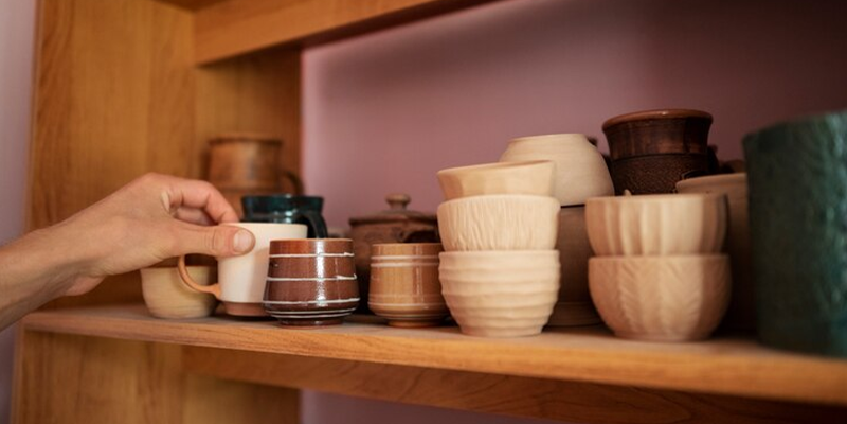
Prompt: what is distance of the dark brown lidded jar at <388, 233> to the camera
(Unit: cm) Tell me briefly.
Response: The distance between the lens and the dark brown lidded jar at <388, 233> is 93.1 centimeters.

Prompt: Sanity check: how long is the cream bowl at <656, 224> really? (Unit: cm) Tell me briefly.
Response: The length of the cream bowl at <656, 224> is about 10.4 centimeters.

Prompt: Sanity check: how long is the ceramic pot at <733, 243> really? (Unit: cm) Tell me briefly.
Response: At its longest, the ceramic pot at <733, 243> measures roughly 12.5 centimeters.

